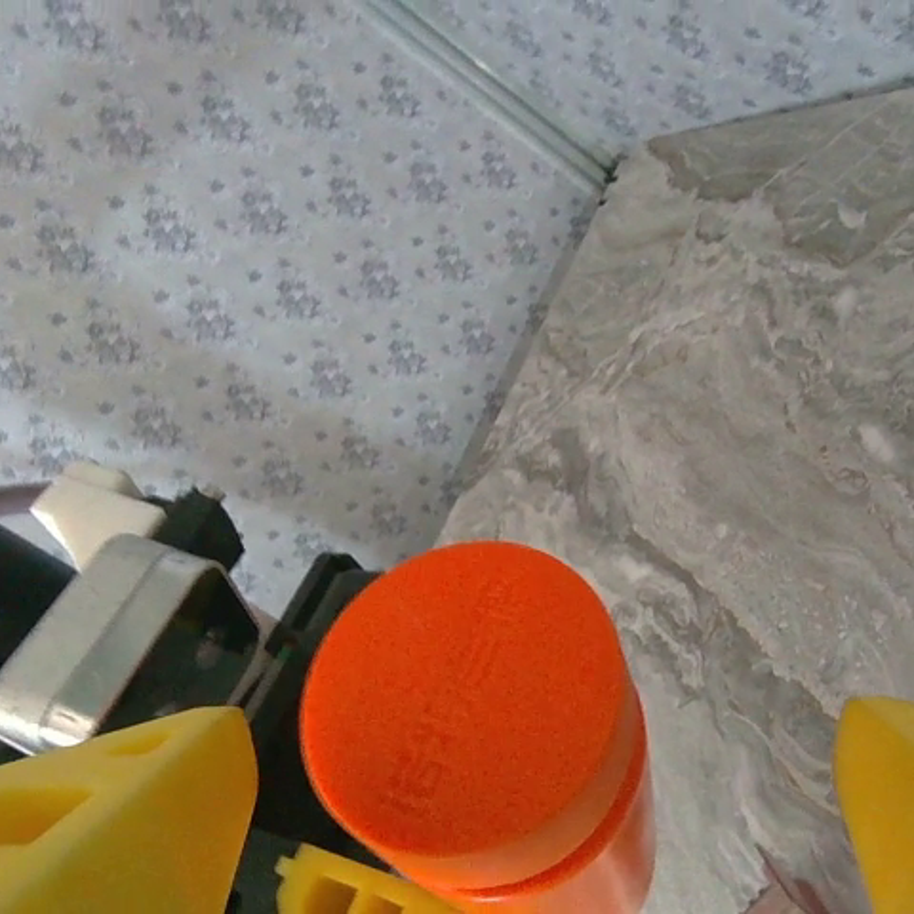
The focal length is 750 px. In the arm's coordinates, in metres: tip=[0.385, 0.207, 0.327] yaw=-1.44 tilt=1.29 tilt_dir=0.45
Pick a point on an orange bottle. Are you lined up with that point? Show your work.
Orange bottle: pixel (476, 737)
Going straight down, the gripper lands at: (544, 739)
Gap right in the image ≈ 0.004 m
Gap up in the image ≈ -0.005 m
Image right, in the arm's axes = (cos(yaw), sin(yaw)) = (cos(-1.44), sin(-1.44)) = (0.130, -0.991)
Image up, in the arm's axes = (-sin(yaw), cos(yaw)) = (0.991, 0.130)
Move = gap right × image right + gap up × image up = 0.004 × (0.130, -0.991) + (-0.005) × (0.991, 0.130) = (-0.004, -0.005) m
Goal = tip + move = (0.385, 0.207) + (-0.004, -0.005) = (0.381, 0.202) m
Length of the move = √((-0.004)² + (-0.005)²) = 0.006 m
Lined up (within 0.02 m)? 0.006 < 0.02, so yes
